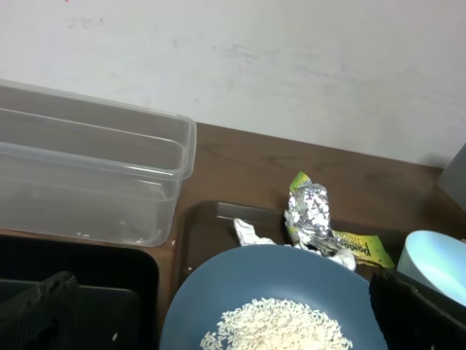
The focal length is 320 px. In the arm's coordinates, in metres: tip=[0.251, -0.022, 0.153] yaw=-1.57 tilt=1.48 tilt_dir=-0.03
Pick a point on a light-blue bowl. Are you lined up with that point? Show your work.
Light-blue bowl: pixel (442, 262)
Where the gripper would land if lowered straight down: below the picture
Gap right in the picture: about 0.297 m
Gap up in the picture: about 0.196 m
Picture right, in the arm's axes = (cos(yaw), sin(yaw)) = (cos(-1.57), sin(-1.57)) = (0.001, -1.000)
Picture up, in the arm's axes = (-sin(yaw), cos(yaw)) = (1.000, 0.001)
Move = gap right * picture right + gap up * picture up = 0.297 * (0.001, -1.000) + 0.196 * (1.000, 0.001) = (0.196, -0.297) m
Goal = tip + move = (0.251, -0.022) + (0.196, -0.297) = (0.447, -0.319) m
Length of the move = sqrt(0.196^2 + (-0.297)^2) = 0.356 m
Lined up (within 0.02 m)? 0.356 >= 0.02, so no
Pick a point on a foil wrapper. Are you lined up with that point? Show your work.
Foil wrapper: pixel (309, 224)
Where the gripper would land if lowered straight down: below the picture
Gap right in the picture: about 0.134 m
Gap up in the picture: about 0.216 m
Picture right, in the arm's axes = (cos(yaw), sin(yaw)) = (cos(-1.57), sin(-1.57)) = (0.001, -1.000)
Picture up, in the arm's axes = (-sin(yaw), cos(yaw)) = (1.000, 0.001)
Move = gap right * picture right + gap up * picture up = 0.134 * (0.001, -1.000) + 0.216 * (1.000, 0.001) = (0.216, -0.134) m
Goal = tip + move = (0.251, -0.022) + (0.216, -0.134) = (0.467, -0.156) m
Length of the move = sqrt(0.216^2 + (-0.134)^2) = 0.254 m
Lined up (within 0.02 m)? 0.254 >= 0.02, so no
